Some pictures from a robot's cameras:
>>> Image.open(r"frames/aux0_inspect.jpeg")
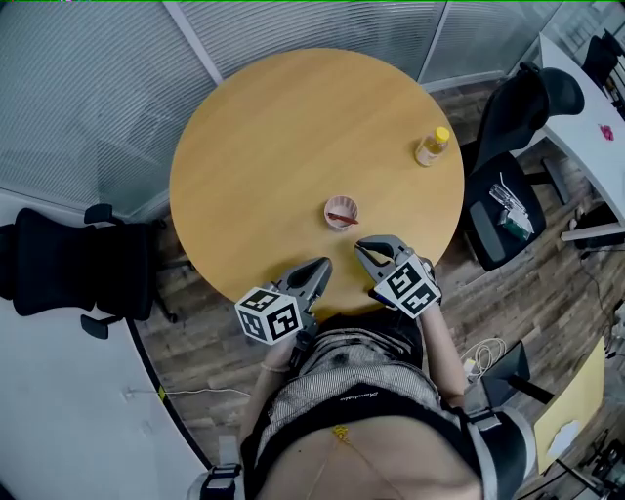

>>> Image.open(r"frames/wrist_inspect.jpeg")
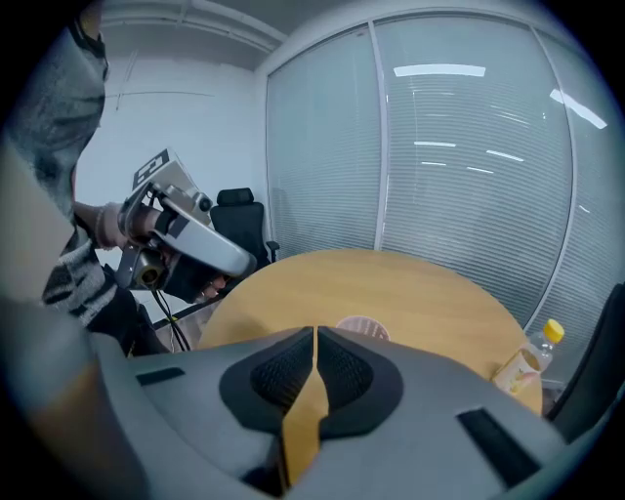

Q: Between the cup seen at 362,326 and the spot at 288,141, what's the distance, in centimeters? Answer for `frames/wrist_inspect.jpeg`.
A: 135.8
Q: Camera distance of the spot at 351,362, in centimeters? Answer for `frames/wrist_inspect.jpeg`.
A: 6.5
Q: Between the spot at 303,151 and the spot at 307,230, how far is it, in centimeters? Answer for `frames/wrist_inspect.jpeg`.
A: 63.1
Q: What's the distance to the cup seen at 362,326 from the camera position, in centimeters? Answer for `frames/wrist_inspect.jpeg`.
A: 23.5
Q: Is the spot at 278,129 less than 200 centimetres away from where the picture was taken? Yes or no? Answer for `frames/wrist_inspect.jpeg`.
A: yes
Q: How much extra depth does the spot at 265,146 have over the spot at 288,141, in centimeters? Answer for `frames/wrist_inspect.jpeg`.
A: 15.9
